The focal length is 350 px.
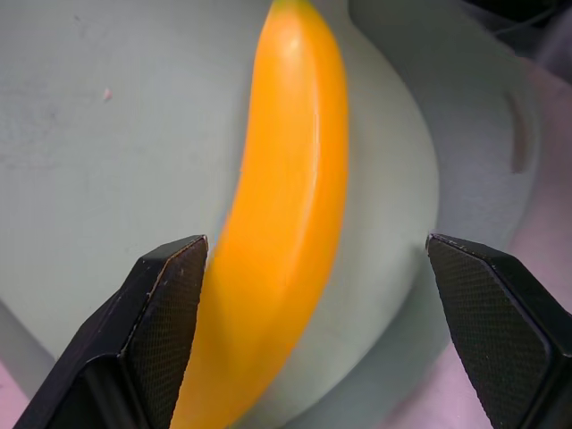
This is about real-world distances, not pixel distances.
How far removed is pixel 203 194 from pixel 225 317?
0.05 meters

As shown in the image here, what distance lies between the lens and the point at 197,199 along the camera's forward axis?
0.13 meters

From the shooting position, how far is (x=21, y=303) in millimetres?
137

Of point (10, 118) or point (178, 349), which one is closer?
point (178, 349)

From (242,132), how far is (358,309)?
0.237 feet

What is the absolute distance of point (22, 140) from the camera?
0.488ft

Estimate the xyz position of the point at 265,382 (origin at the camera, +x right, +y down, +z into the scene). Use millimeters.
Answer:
(-5, 44, 94)

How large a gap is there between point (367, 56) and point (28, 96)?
14.4 cm

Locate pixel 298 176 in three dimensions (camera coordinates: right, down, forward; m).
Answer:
(0.003, -0.011, 0.092)

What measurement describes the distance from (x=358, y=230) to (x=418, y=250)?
19mm

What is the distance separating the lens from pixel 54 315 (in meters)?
0.13

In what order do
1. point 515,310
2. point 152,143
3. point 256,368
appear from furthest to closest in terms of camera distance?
1. point 152,143
2. point 256,368
3. point 515,310

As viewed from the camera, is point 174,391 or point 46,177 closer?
point 174,391

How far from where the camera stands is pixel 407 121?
115 mm

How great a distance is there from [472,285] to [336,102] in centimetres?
5.7

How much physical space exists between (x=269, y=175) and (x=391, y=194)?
0.04m

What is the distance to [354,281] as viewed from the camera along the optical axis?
10.8cm

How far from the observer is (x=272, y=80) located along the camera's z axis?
0.10 metres

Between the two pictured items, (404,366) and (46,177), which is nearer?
(404,366)

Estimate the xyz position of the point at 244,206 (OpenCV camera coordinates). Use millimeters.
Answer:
(-12, -3, 100)

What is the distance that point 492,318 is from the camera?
71mm

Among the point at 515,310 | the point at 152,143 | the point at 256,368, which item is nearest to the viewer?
the point at 515,310

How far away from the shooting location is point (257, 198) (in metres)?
0.10
